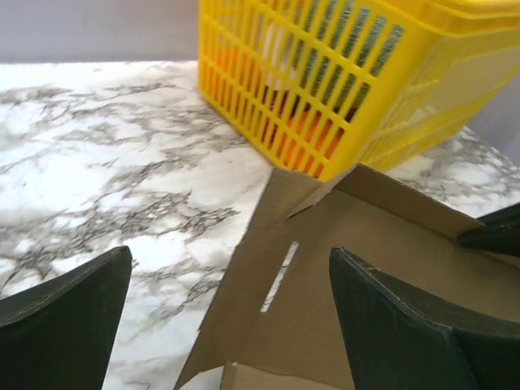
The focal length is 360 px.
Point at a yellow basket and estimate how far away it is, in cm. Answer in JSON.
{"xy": [338, 78], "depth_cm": 32.1}
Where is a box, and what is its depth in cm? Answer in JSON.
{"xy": [275, 339], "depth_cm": 23.5}
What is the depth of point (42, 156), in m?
0.372
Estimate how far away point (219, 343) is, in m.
0.223
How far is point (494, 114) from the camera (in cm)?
68.4
